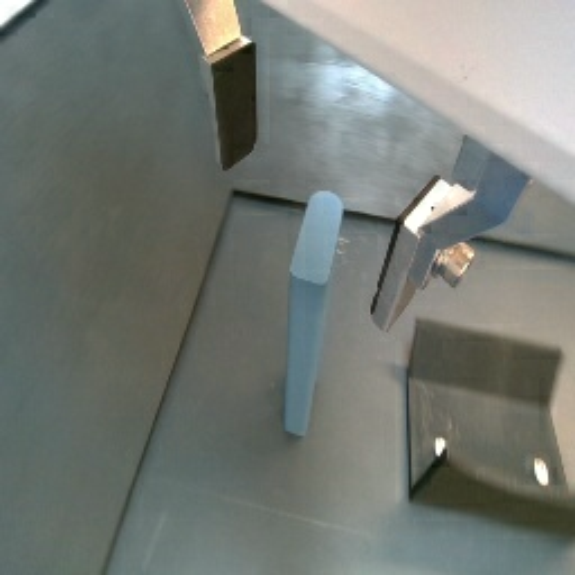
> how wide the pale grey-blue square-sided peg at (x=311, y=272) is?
Approximately 1.8 cm.
